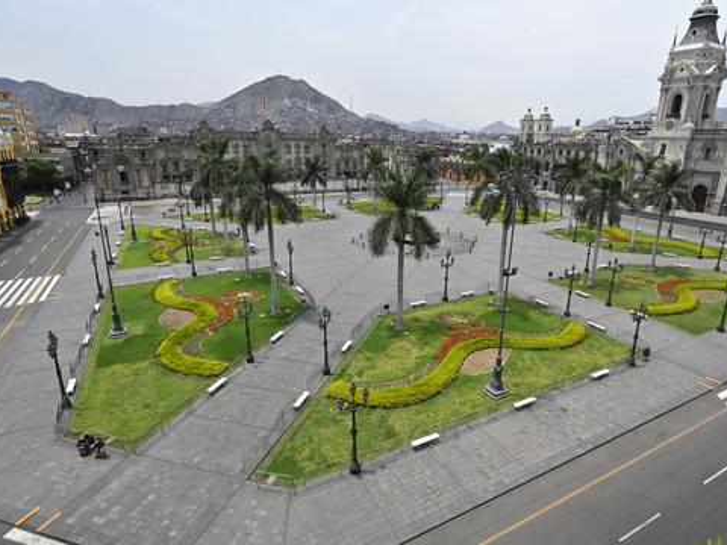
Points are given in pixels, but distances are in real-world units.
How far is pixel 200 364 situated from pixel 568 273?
115 feet

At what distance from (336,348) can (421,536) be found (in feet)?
48.5

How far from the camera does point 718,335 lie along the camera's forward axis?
30724mm

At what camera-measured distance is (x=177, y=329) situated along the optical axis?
111 ft

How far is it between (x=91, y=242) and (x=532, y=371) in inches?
2291

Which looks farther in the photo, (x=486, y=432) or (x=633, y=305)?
(x=633, y=305)

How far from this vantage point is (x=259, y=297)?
130ft

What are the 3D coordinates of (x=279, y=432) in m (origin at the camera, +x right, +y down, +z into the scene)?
(-3.95, 7.67, 21.93)

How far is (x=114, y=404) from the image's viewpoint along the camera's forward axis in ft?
82.2

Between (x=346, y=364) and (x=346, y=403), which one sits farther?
(x=346, y=364)

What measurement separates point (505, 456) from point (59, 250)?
59.2 m

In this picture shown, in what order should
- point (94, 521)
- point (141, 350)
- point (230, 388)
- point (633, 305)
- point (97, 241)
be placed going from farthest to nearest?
point (97, 241) → point (633, 305) → point (141, 350) → point (230, 388) → point (94, 521)

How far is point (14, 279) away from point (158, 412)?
112 ft

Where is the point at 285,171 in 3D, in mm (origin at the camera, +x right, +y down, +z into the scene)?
(-5820, -7679, 34796)

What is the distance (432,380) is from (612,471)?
9878 mm

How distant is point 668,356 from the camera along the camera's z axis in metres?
28.0

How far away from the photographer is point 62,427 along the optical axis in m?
23.1

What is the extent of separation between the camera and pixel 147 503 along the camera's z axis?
1835 centimetres

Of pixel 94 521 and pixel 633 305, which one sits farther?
pixel 633 305

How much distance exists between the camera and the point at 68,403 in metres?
24.8

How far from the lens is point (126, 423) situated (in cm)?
2349

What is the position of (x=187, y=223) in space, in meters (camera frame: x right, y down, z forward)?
(-27.49, -7.76, 73.36)

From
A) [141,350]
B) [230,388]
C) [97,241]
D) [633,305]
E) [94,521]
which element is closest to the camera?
[94,521]
